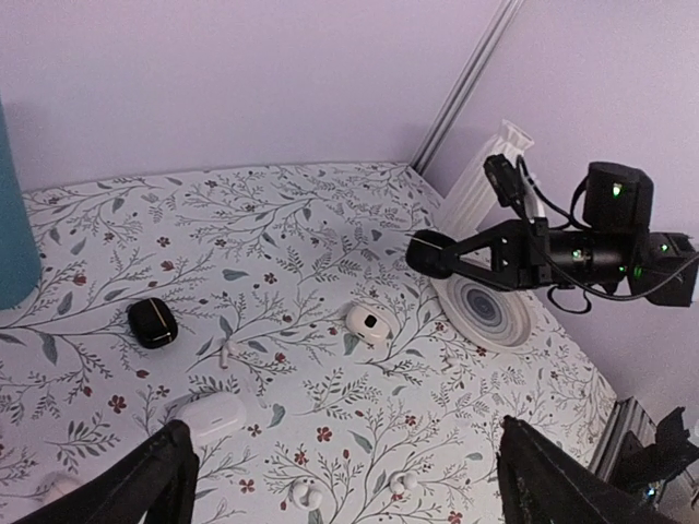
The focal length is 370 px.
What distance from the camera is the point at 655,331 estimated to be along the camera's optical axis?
1.768ft

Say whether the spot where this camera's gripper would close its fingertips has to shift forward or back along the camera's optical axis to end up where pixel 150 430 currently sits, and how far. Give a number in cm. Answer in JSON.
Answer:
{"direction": "forward", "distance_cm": 17.7}

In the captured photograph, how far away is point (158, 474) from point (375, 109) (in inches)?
27.54

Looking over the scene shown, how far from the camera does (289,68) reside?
0.505 meters

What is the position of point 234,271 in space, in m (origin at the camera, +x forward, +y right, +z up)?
(0.437, -0.135, -0.017)

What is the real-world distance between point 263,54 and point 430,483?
1.888 feet

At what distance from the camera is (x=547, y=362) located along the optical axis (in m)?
0.547

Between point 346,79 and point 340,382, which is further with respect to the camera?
point 346,79

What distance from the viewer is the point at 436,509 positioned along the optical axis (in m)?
0.313

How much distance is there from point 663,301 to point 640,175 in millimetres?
126

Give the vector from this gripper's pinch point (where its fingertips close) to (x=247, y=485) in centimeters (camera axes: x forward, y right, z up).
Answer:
(17.9, -8.6, -14.5)

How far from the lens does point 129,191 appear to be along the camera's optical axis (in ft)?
1.484

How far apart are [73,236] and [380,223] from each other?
47.2 centimetres

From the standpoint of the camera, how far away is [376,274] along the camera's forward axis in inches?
21.06

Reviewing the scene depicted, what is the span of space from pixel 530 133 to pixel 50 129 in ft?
2.707

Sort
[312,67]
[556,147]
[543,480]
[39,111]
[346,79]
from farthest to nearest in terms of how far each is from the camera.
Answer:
[556,147], [346,79], [312,67], [39,111], [543,480]

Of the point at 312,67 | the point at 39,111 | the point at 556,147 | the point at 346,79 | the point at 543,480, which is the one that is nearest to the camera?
the point at 543,480

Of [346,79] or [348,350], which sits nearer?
[348,350]

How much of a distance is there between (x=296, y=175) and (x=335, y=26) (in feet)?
0.864

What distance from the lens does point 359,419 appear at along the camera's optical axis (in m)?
0.363

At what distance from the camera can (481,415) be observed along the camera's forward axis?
1.387 feet

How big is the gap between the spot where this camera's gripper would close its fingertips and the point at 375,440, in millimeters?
292

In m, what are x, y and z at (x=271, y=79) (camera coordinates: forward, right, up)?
(0.503, -0.111, 0.263)

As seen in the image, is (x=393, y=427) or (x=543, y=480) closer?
(x=543, y=480)

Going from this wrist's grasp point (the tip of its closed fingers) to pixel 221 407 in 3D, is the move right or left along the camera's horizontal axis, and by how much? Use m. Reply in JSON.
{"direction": "left", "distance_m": 0.109}

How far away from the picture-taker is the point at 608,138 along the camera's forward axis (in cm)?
55.5

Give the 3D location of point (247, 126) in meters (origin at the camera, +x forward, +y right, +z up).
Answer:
(0.543, -0.154, 0.204)
